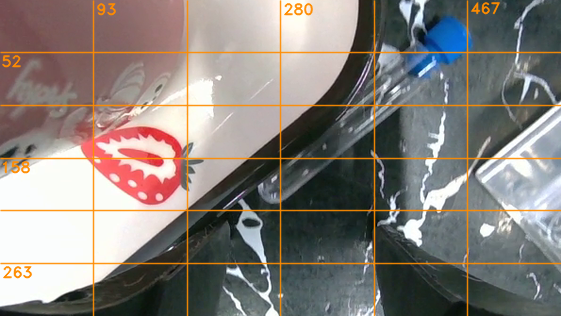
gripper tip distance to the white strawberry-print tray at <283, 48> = 7.0 centimetres.
